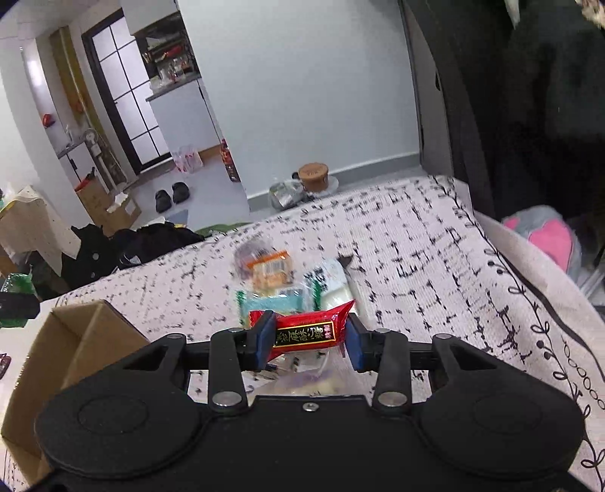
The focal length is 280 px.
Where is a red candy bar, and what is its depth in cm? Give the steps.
Position in the image: (320, 328)
Endpoints: (308, 313), (315, 349)
Span in the image = √((315 - 308)² + (349 - 313)²) = 37 px
True span ≈ 1.8 cm
Depth = focal length × true span / span in the image = 280 × 1.8 / 37 = 13.6 cm
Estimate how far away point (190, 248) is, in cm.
41.3
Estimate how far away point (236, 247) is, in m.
0.385
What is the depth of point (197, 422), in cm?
4.6
